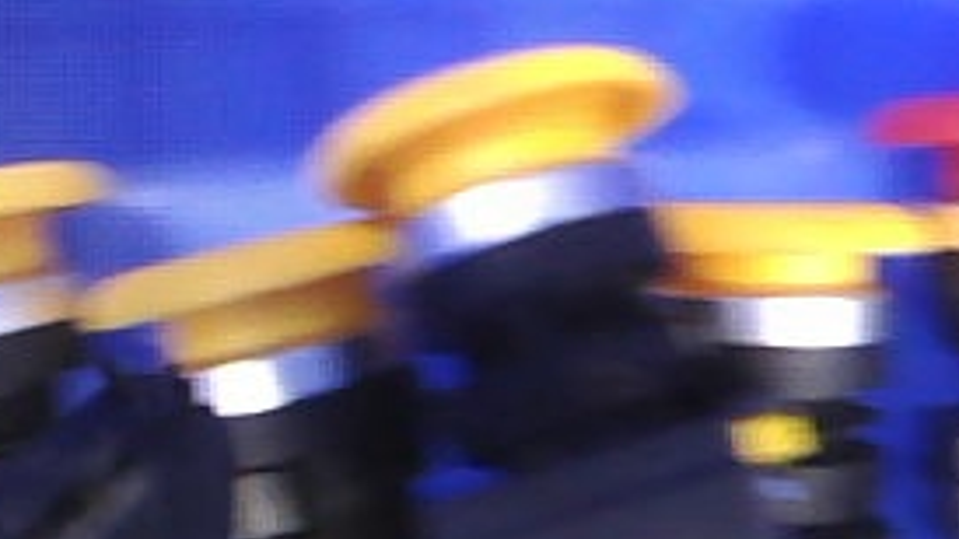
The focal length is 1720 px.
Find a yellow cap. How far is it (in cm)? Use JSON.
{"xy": [516, 113], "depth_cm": 17.0}
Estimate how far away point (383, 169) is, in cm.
17.8
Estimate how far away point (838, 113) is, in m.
0.222
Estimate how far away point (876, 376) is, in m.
0.190
